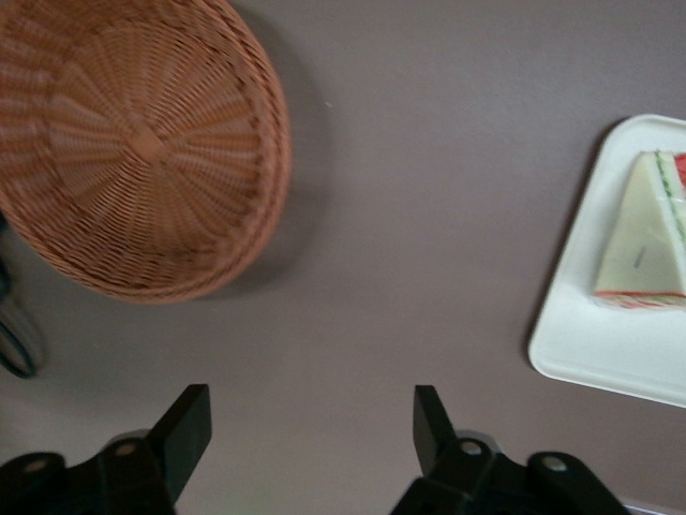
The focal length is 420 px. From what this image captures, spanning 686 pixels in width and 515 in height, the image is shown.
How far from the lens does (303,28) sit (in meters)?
0.372

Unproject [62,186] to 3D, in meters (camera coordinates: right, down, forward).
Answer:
(-0.291, -0.079, 0.425)

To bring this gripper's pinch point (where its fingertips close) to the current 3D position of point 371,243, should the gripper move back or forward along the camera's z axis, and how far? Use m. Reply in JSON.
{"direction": "forward", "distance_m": 0.259}

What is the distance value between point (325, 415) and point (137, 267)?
0.870ft

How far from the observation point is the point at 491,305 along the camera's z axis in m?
0.430

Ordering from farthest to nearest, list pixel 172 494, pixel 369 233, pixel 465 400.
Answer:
pixel 465 400, pixel 369 233, pixel 172 494

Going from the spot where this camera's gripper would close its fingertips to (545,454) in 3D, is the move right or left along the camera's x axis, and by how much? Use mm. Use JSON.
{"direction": "right", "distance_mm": 62}

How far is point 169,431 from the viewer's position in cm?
11.8

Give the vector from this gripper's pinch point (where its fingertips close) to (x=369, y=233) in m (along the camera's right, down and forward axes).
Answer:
(0.036, -0.082, 0.257)

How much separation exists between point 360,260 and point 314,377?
0.149 metres

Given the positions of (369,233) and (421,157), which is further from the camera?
(369,233)

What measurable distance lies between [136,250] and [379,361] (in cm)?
28.7

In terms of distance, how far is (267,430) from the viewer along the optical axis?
501 millimetres

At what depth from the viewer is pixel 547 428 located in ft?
1.526

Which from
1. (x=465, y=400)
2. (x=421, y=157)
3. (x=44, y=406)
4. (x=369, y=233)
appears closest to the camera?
(x=421, y=157)

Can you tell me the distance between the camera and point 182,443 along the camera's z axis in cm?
12.5

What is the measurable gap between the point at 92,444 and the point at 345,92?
0.530m

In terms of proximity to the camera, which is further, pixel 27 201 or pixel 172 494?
pixel 27 201

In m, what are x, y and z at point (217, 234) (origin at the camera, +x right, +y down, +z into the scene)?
(-0.130, -0.029, 0.421)

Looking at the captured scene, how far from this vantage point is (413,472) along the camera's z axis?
0.500m

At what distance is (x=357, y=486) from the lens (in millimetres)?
513

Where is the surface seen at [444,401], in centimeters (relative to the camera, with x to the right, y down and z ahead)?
(11.1, 15.6, 46.8)

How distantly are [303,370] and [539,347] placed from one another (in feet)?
0.840

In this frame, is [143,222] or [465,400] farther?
[465,400]

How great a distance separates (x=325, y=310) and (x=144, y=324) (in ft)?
0.694

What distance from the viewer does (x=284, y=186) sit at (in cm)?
35.8

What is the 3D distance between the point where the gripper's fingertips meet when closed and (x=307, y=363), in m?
0.314
